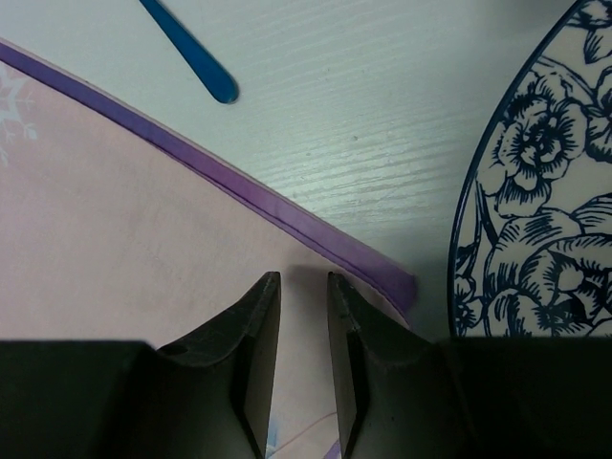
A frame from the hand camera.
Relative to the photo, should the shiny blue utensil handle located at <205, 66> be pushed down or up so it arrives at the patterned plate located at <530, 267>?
down

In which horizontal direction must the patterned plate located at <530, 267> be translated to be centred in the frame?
left

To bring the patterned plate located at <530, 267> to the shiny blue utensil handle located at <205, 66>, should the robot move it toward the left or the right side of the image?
left

